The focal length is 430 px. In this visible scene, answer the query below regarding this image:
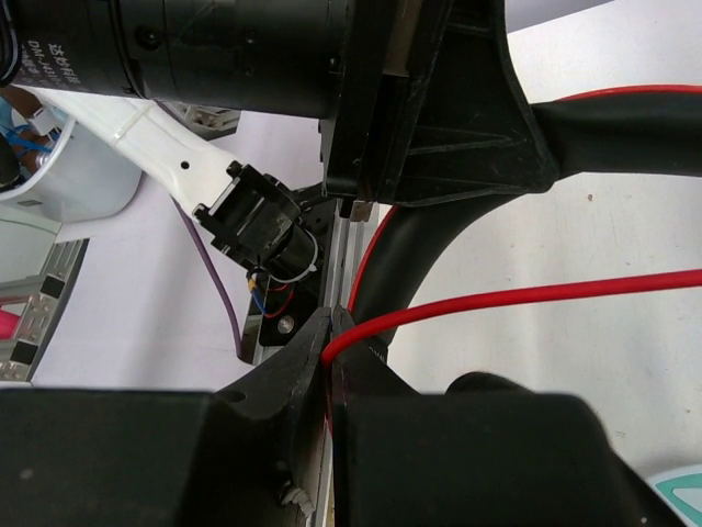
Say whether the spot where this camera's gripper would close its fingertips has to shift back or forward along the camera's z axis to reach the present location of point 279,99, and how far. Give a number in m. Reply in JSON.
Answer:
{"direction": "back", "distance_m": 0.019}

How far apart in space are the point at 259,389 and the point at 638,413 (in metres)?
0.324

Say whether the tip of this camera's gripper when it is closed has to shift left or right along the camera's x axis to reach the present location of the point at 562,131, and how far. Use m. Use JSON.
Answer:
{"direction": "right", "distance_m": 0.085}

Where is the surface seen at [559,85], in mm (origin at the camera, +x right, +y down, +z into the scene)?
(220, -195, 450)

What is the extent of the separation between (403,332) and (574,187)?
20.8cm

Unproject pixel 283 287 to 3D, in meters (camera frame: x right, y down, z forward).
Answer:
(-0.075, 0.019, 0.477)

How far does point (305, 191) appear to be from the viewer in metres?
0.532

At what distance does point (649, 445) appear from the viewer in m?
0.290

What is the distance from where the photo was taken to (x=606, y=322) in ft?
1.098

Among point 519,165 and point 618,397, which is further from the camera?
point 618,397

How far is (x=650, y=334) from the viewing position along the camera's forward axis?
1.044 feet

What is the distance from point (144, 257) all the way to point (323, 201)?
31.1 centimetres

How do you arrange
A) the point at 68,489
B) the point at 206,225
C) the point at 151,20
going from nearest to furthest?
the point at 68,489 → the point at 151,20 → the point at 206,225

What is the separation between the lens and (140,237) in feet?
2.186

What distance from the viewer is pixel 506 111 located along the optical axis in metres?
0.151

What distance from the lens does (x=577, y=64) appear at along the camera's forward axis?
1.479ft

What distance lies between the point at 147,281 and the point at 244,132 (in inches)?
10.53

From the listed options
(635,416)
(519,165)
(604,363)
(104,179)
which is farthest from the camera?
(104,179)

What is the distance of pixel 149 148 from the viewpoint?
1.140ft

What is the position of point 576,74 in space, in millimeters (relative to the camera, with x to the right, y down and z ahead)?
(237, -206, 447)

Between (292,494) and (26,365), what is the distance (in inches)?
29.72

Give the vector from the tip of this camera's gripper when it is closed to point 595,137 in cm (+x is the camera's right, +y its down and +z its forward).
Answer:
(9.3, -6.4, 0.2)

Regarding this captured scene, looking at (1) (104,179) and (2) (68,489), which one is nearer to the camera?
(2) (68,489)

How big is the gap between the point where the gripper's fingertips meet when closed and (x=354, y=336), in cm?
4.3

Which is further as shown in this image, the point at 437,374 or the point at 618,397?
the point at 437,374

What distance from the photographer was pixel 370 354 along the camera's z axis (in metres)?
0.099
